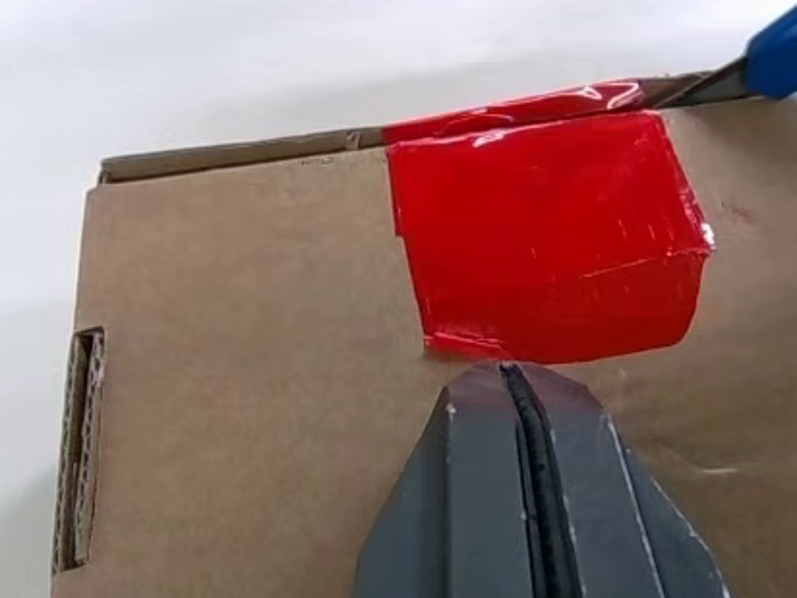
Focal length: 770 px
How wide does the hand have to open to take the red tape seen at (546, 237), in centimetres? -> Somewhere near 4.8 cm.
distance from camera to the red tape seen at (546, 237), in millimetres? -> The red tape seen at (546, 237) sits about 117 mm away.
